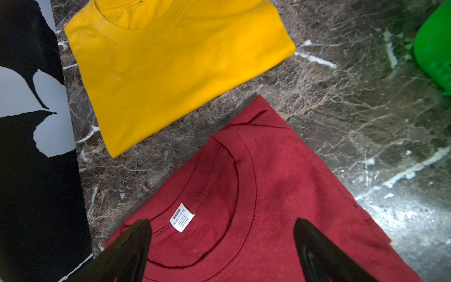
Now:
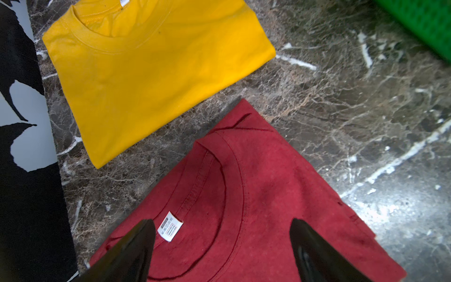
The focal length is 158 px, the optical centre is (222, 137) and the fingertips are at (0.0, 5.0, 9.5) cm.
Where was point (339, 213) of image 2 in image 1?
[354, 216]
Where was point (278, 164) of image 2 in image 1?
[292, 163]
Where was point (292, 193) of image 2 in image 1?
[306, 192]
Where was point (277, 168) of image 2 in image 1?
[291, 167]
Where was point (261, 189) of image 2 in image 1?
[274, 187]
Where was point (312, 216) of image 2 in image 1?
[326, 217]
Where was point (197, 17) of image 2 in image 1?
[216, 11]
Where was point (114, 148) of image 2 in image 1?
[129, 139]
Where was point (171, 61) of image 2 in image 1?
[188, 55]
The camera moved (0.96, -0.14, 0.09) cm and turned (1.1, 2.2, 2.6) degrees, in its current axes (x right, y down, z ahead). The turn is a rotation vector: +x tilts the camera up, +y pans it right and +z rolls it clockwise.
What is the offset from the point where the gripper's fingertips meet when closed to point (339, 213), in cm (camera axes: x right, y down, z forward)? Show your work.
Same point in image 1: (354, 216)
Lens distortion: small, but non-square pixels can throw off triangulation
Estimated depth ~ 15.5 cm
Right of the camera ~ 11.5 cm
Down from the camera ~ 7.0 cm
Offset = (right, down, depth) - fingertips = (11.5, 7.0, 15.5) - (0.0, 5.0, 9.5) = (11.5, 2.0, 6.0) cm
Between the fingers? no
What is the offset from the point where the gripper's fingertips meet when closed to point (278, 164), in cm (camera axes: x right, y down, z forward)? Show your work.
Same point in image 1: (292, 163)
Lens distortion: small
Corrected for the turn = (292, 163) rotated by (-1.1, -2.2, -2.6) degrees = (286, 163)
Shift in x = 286 - 278 = 8 px, too small to triangulate
Estimated depth ~ 16.6 cm
Right of the camera ~ 5.8 cm
Down from the camera ~ 2.7 cm
Offset = (right, down, depth) - fingertips = (5.8, 2.7, 16.6) - (0.0, 5.0, 9.5) = (5.8, -2.3, 7.1) cm
Between the fingers? no
